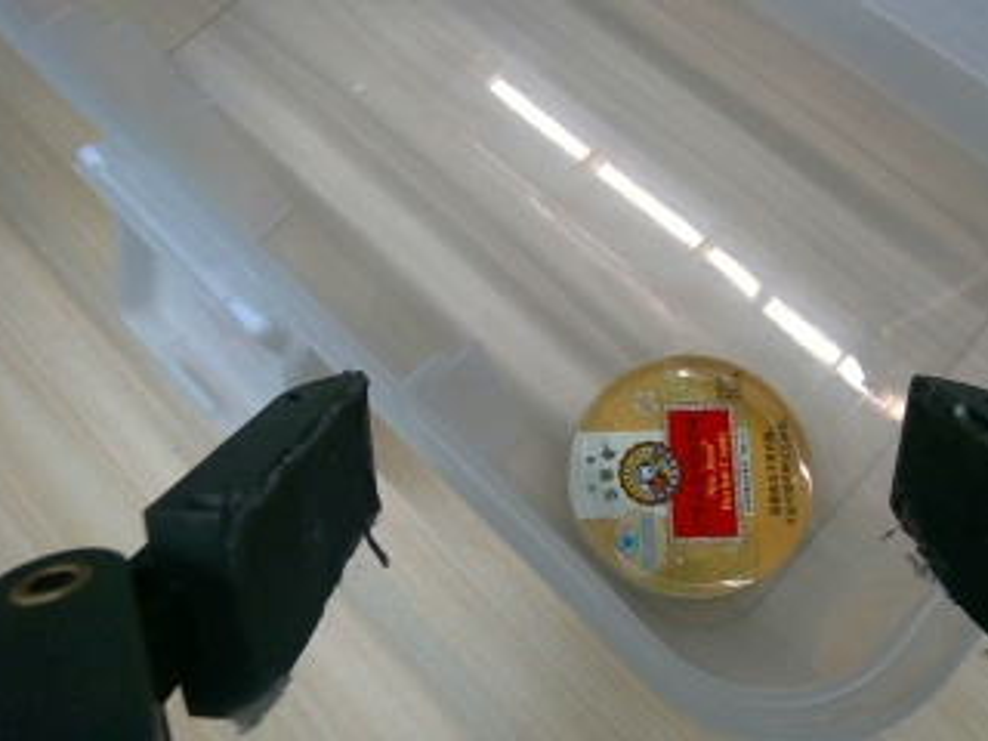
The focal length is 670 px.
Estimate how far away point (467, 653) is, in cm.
20.5
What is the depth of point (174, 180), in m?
0.131
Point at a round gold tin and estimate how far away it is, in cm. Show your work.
Location: (690, 473)
Endpoints: (690, 356), (690, 597)
Span in the image = 597 - 356 = 241 px
True span: about 6.8 cm
Depth = focal length * true span / span in the image = 670 * 6.8 / 241 = 18.9 cm
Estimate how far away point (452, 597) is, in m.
0.210
